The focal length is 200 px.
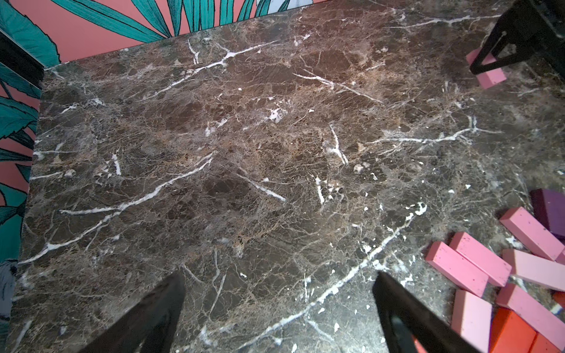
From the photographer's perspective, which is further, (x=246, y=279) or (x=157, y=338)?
(x=246, y=279)

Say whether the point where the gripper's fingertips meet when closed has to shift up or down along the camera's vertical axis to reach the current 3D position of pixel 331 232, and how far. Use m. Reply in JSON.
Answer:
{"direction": "down", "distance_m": 0.030}

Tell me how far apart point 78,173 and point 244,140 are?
0.262 metres

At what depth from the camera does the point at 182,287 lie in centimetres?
9.6

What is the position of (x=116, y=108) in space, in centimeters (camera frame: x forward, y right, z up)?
(35.3, -28.7, 10.3)

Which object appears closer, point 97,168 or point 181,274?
point 181,274

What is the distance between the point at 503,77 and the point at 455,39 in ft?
0.484

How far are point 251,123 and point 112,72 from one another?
0.970 ft

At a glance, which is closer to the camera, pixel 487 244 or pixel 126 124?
pixel 487 244

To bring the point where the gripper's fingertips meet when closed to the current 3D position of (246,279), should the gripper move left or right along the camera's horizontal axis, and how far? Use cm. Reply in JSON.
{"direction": "left", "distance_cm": 4.0}

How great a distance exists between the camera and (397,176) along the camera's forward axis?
0.995 feet

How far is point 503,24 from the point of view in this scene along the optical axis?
10.41 inches

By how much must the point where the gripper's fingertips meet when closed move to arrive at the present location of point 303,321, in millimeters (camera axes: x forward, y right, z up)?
(143, 31, -120)

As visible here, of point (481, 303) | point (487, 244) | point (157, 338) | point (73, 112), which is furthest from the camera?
point (73, 112)

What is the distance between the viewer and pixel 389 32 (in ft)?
1.363

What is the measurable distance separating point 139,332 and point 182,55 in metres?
0.450

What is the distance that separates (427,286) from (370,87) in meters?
0.304

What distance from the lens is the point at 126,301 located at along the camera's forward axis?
0.811 feet

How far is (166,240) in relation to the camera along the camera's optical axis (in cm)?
27.3

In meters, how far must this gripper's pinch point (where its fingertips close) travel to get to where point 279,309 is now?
0.184

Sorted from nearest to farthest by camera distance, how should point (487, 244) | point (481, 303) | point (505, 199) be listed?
point (481, 303) < point (487, 244) < point (505, 199)

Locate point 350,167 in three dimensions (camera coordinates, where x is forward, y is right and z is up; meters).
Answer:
(0.309, 0.114, 0.005)

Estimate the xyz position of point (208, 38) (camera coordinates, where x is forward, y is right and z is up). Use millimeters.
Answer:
(415, -144, 260)

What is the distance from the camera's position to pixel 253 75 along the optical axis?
1.238ft

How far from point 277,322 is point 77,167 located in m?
0.370

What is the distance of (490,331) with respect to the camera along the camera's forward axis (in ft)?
0.731

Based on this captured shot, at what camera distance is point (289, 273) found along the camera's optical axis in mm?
257
